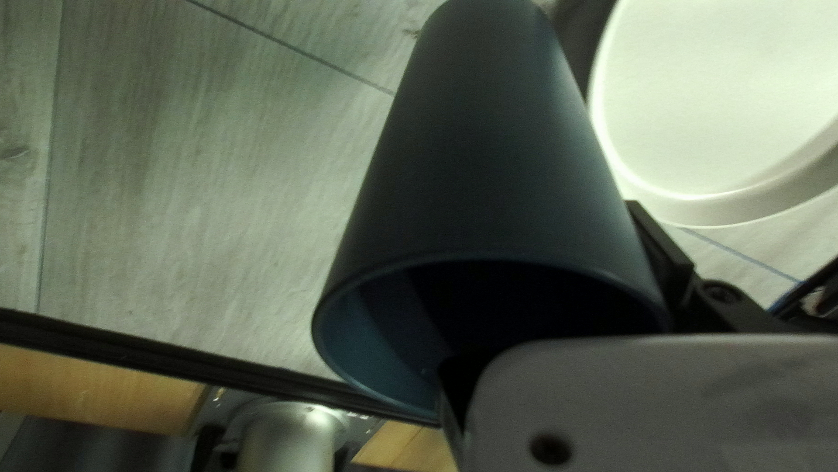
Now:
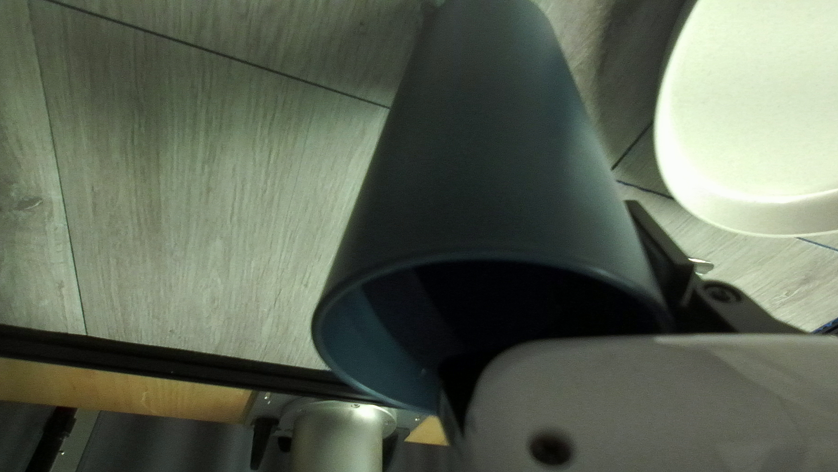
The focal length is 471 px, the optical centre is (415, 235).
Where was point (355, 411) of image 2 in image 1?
[308, 415]
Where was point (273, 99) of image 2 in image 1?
[272, 66]
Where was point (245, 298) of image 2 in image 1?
[213, 275]
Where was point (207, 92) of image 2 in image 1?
[213, 53]
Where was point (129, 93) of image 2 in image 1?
[141, 47]
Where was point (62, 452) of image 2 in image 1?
out of view
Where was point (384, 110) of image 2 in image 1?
[369, 88]
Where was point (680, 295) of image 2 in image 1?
on the gripper
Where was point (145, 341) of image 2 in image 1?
[98, 324]
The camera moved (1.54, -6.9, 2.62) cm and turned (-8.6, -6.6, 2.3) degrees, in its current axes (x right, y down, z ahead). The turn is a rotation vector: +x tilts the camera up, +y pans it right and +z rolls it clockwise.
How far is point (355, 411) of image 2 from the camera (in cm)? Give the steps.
In image 1: (308, 415)
Lens distortion: small
With the camera's turn undone = (308, 415) rotated by (8.6, 6.6, -2.3) degrees = (373, 338)
Shift in y = 338 − 411 = -73 px
Pixels from centre = 338 − 235 = 103 px
Depth = (focal length × move down − pixels from centre × move ahead) / shift = (471 × (-6.9) − 103 × 2.62) / (-73) = (-3249.9 − 269.86) / (-73) = -3519.76 / (-73) = 48.2 cm
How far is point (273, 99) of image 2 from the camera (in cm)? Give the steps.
In image 1: (272, 66)
Lens distortion: small
With the camera's turn undone = (272, 66) rotated by (8.6, 6.6, -2.3) degrees = (314, -7)
Shift in y = -7 − 99 = -106 px
Pixels from centre = -7 − 235 = -242 px
Depth = (focal length × move down − pixels from centre × move ahead) / shift = (471 × (-6.9) − (-242) × 2.62) / (-106) = (-3249.9 − (-634.04)) / (-106) = -2615.86 / (-106) = 24.7 cm
